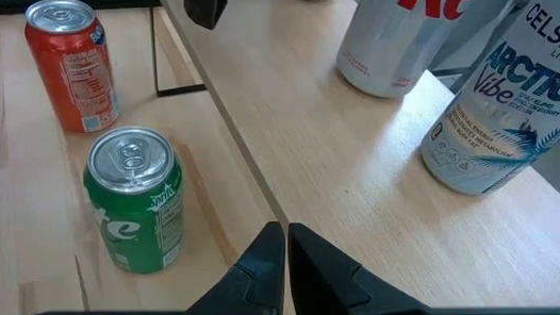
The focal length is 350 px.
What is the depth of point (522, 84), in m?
0.163
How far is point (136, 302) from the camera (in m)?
0.284
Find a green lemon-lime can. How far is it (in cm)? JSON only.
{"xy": [134, 200], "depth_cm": 21.1}
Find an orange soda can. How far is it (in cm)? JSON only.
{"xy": [72, 65], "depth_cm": 30.4}
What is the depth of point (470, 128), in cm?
19.1
